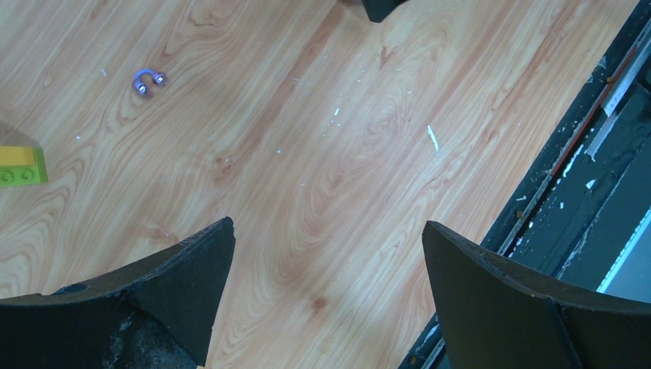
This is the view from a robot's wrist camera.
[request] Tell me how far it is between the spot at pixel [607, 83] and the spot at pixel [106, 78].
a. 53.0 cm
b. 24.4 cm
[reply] a
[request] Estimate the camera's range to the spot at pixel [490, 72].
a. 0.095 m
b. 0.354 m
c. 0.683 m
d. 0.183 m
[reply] b
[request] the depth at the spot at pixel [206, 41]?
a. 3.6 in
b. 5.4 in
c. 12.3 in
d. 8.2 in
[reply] c
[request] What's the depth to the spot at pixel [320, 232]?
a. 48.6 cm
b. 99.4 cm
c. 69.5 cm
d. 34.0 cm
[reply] d
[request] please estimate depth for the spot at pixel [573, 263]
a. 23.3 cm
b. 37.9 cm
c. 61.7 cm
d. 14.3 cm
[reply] b
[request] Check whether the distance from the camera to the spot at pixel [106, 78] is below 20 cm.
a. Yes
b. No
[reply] b
